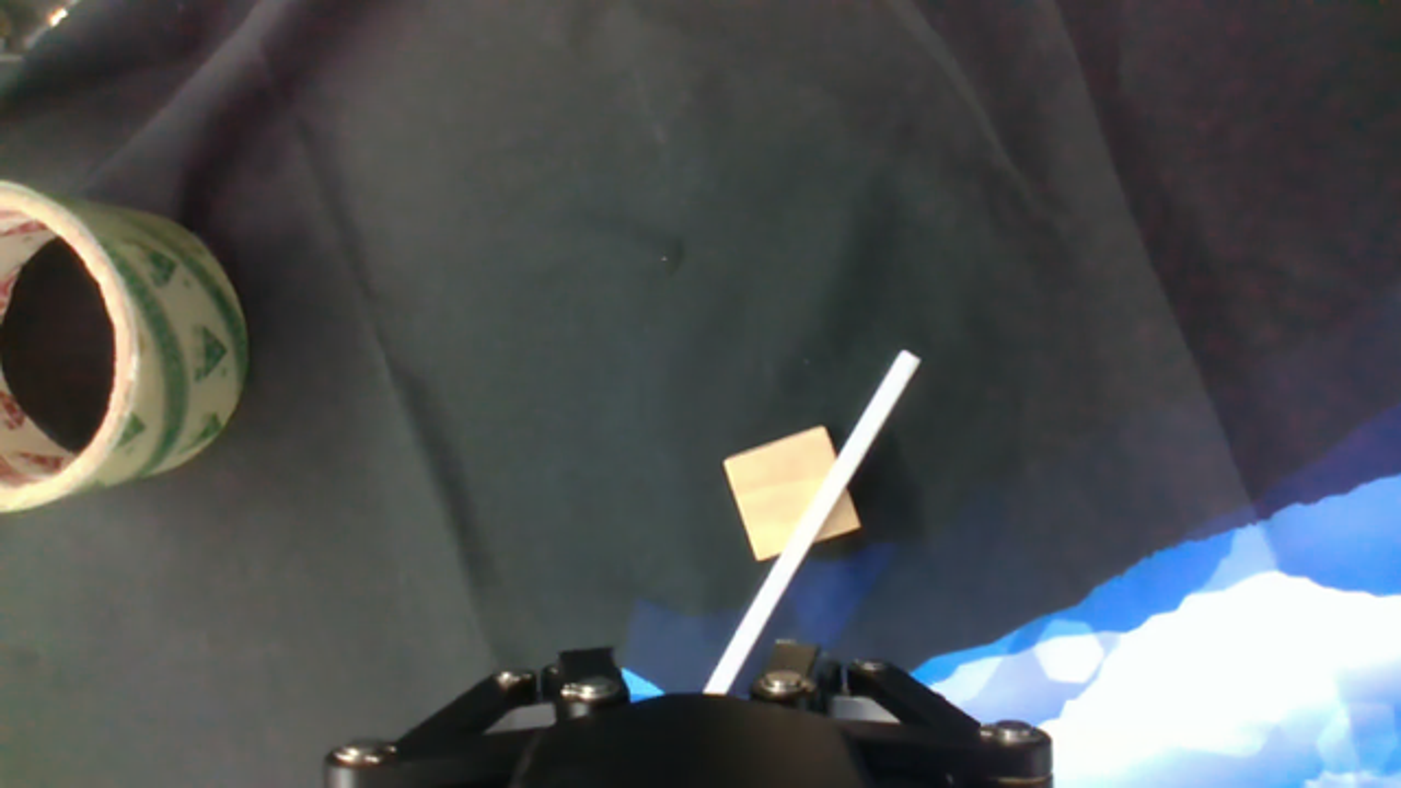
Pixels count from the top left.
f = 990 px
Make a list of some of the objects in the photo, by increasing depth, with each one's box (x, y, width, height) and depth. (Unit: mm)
- wooden block: [725, 427, 135, 133]; 272 mm
- tape roll: [0, 182, 250, 330]; 275 mm

